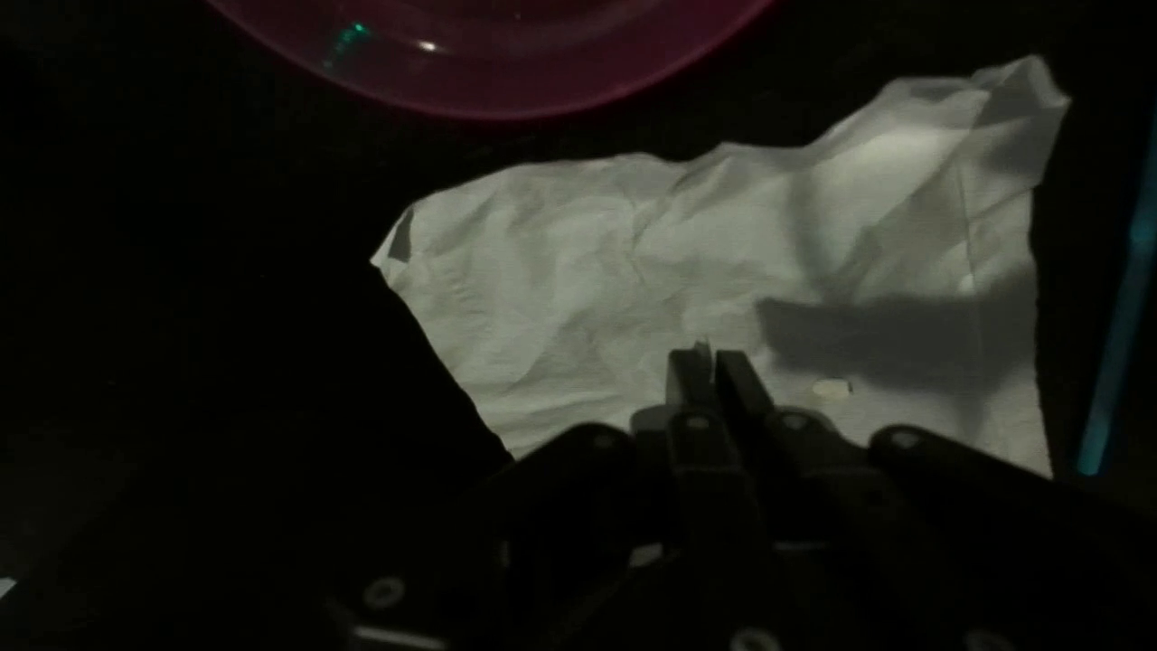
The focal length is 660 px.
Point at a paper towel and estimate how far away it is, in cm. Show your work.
Pixel: (561, 249)
Edges: (382, 245), (1034, 264)
Apparent span = √((1034 - 382)² + (264 - 245)²) = 652 px
True span ≈ 20.5 cm
Depth = focal length · true span / apparent span = 660 · 20.5 / 652 = 20.8 cm
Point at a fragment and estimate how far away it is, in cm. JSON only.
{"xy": [832, 388], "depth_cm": 23.8}
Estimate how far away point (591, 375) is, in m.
0.25
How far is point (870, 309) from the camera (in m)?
0.21
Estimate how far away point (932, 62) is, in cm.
17.3
